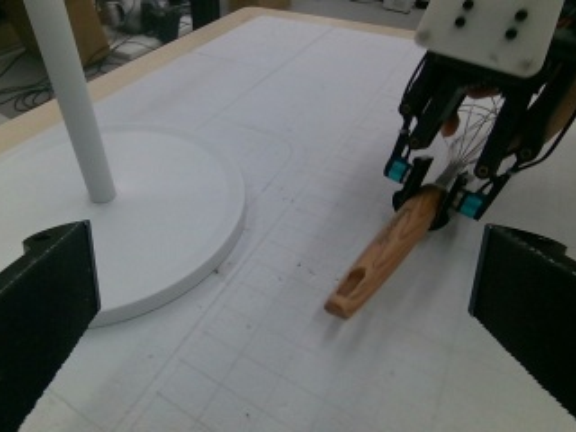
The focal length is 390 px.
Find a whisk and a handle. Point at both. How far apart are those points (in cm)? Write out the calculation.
Whisk: pixel (395, 242), depth: about 22.9 cm
Handle: pixel (378, 261), depth: about 21.8 cm
Gap in the image plane: about 1.7 cm
Depth gap = 22.9 - 21.8 = 1.1 cm
Straight-line distance = sqrt(gap in the image plane^2 + depth gap^2) = sqrt(1.7^2 + 1.1^2) = 2.0 cm
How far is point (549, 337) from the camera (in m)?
0.061
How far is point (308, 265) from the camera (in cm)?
25.2
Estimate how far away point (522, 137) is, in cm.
22.2
